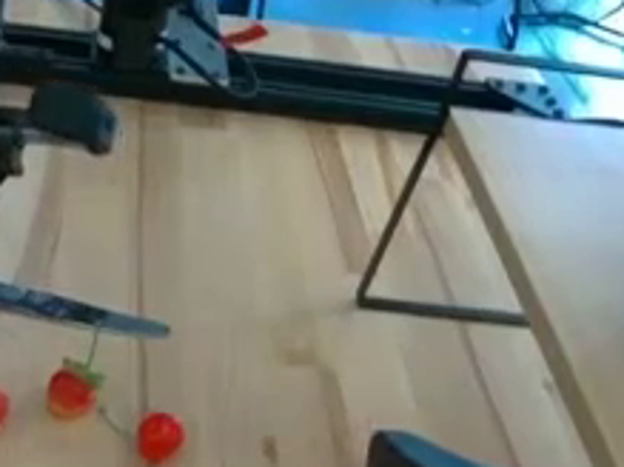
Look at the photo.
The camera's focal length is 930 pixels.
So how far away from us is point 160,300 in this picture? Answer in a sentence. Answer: The z-distance from the camera to point 160,300 is 22.9 in.
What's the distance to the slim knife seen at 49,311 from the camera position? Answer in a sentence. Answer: The distance between the camera and the slim knife seen at 49,311 comes out to 21.4 in.
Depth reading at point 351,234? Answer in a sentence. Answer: The z-distance from the camera to point 351,234 is 27.3 in.
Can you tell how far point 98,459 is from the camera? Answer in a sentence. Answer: The camera sees point 98,459 at a depth of 18.4 in.
